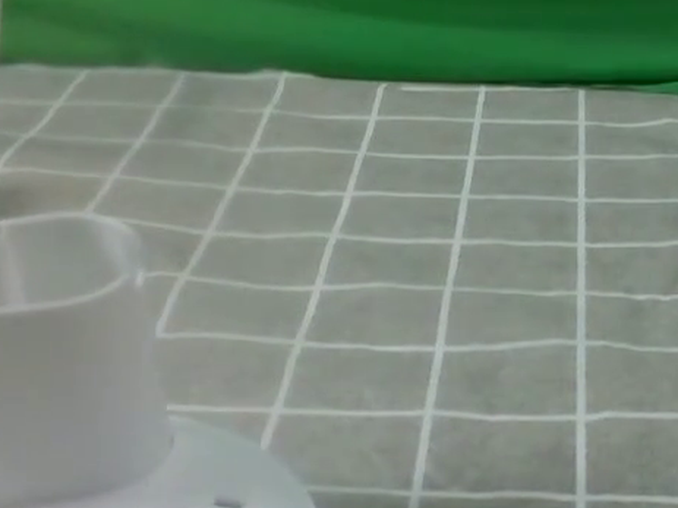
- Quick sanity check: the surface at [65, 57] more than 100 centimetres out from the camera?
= No
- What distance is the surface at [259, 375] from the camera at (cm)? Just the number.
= 43.4
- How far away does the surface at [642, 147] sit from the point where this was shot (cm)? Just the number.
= 56.9
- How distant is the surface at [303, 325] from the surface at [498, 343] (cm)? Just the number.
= 6.7
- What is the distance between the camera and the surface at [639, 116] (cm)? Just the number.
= 59.7
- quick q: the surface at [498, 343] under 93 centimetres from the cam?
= Yes
